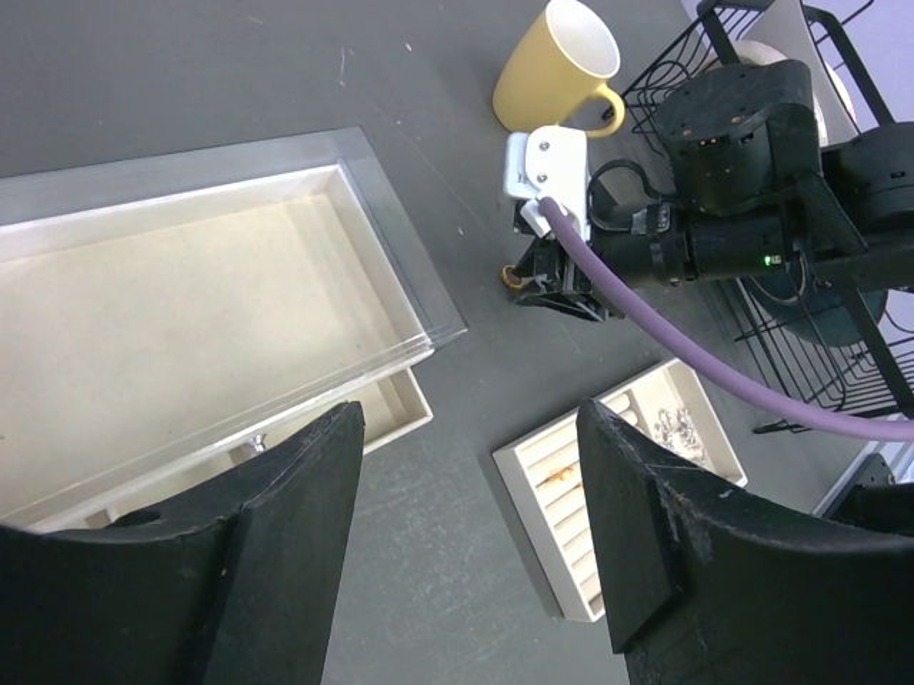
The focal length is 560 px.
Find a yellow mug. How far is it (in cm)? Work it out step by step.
Pixel: (560, 64)
Endpoints: (507, 63), (618, 70)
Apparent size = √((618 − 507)² + (70 − 63)²) = 111 px
True size ≈ 9.7 cm
Distance from the camera = focal length × true size / apparent size = 560 × 9.7 / 111 = 48.9 cm
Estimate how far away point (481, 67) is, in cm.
55.1
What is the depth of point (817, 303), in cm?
51.4
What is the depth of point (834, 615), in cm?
4.9
